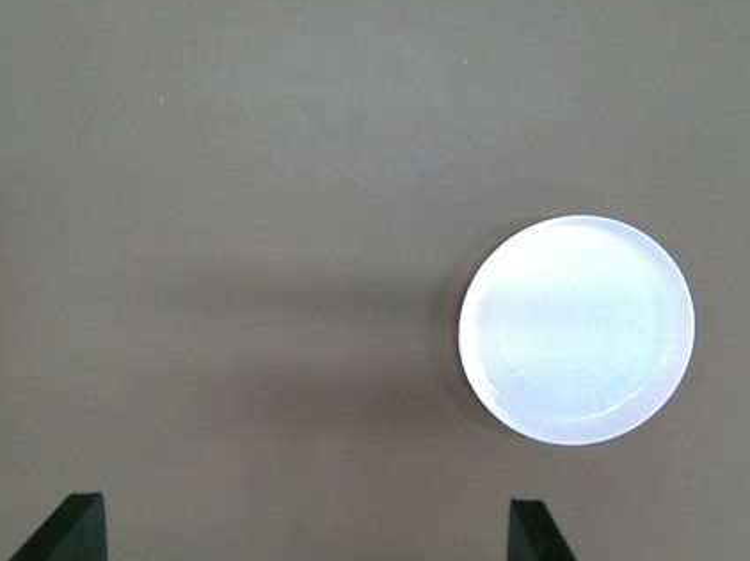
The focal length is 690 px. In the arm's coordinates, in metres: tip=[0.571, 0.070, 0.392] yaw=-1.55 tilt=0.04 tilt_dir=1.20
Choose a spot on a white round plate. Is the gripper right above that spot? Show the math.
White round plate: pixel (576, 315)
Spot straight below the gripper: (356, 289)
Gap right in the image ≈ 0.176 m
Gap up in the image ≈ -0.023 m
Image right, in the arm's axes = (cos(yaw), sin(yaw)) = (cos(-1.55), sin(-1.55)) = (0.021, -1.000)
Image up, in the arm's axes = (-sin(yaw), cos(yaw)) = (1.000, 0.021)
Move = gap right * image right + gap up * image up = 0.176 * (0.021, -1.000) + (-0.023) * (1.000, 0.021) = (-0.019, -0.176) m
Goal = tip + move = (0.571, 0.070) + (-0.019, -0.176) = (0.552, -0.106) m
Distance to move = sqrt((-0.019)^2 + (-0.176)^2) = 0.177 m
Lined up (within 0.02 m)? 0.177 >= 0.02, so no
